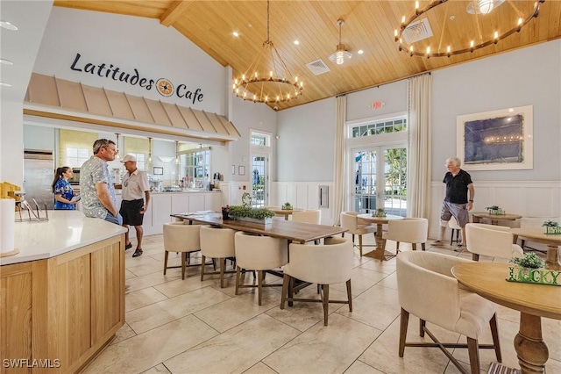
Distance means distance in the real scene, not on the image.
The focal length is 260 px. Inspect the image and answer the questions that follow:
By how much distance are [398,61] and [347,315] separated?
226 inches

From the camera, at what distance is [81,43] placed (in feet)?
17.8

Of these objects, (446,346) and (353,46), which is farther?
(353,46)

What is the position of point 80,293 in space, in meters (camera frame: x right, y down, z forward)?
(-1.34, 0.71, 1.74)

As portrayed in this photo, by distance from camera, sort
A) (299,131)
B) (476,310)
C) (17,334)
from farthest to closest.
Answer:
(299,131) → (476,310) → (17,334)

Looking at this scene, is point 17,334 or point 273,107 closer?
point 17,334

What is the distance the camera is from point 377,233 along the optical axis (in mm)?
4676

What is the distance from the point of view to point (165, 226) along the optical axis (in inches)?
142

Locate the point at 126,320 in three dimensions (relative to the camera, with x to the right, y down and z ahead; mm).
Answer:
(-1493, 1297, 2510)

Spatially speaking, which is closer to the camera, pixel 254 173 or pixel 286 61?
pixel 286 61

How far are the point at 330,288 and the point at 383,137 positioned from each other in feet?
15.9

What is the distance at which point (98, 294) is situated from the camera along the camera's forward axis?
6.30 feet

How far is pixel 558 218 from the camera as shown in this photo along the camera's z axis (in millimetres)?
4633

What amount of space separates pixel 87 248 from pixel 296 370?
171cm

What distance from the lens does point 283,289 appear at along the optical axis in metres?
2.73

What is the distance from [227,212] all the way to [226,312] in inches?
60.2

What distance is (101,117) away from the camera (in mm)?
5273

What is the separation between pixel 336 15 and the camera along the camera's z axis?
16.8ft

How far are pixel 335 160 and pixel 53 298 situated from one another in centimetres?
695

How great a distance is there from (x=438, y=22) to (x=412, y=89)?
5.52ft

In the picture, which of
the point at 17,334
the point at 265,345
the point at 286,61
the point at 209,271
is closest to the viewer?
the point at 17,334

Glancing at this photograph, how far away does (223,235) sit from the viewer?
3.24m

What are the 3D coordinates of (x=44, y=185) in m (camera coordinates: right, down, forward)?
(-6.78, -0.04, 7.43)
